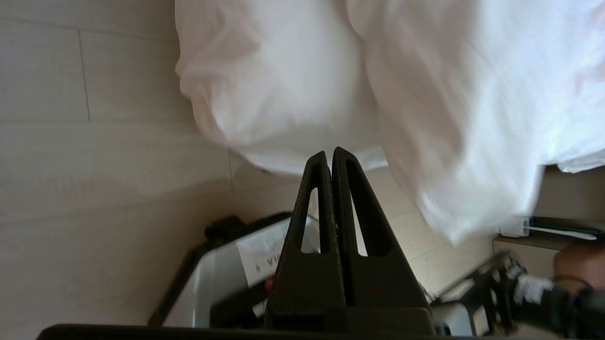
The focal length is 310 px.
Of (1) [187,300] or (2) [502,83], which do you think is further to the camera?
(1) [187,300]

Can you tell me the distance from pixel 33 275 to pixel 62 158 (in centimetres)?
23.0

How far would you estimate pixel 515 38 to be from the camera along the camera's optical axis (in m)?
0.224

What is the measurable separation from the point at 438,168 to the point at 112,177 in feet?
2.180

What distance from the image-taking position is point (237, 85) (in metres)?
0.298

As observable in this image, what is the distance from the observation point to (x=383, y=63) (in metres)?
0.283

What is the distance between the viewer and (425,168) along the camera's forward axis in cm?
26.5

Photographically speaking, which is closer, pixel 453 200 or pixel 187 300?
pixel 453 200

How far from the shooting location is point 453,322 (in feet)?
1.477

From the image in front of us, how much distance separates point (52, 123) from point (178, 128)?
0.797 feet

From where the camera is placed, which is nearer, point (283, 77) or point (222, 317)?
point (283, 77)

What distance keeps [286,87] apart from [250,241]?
38.2 cm

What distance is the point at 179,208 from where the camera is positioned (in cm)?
75.8

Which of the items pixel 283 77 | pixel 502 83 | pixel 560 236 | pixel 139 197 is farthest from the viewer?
pixel 560 236

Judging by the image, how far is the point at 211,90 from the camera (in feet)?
1.026

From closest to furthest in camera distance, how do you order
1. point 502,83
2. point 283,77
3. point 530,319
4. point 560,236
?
point 502,83 < point 283,77 < point 530,319 < point 560,236

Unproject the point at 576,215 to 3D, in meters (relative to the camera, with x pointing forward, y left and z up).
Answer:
(1.362, -1.200, -0.184)

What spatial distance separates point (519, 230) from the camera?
1.544 m

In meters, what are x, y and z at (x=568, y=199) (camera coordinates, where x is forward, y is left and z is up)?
(1.389, -1.190, -0.113)

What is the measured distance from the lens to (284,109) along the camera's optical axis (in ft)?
1.012

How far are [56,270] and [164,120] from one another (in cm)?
38.2

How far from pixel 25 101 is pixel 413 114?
0.699m

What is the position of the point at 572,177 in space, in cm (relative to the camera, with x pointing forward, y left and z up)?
(138.5, -120.1, -1.6)
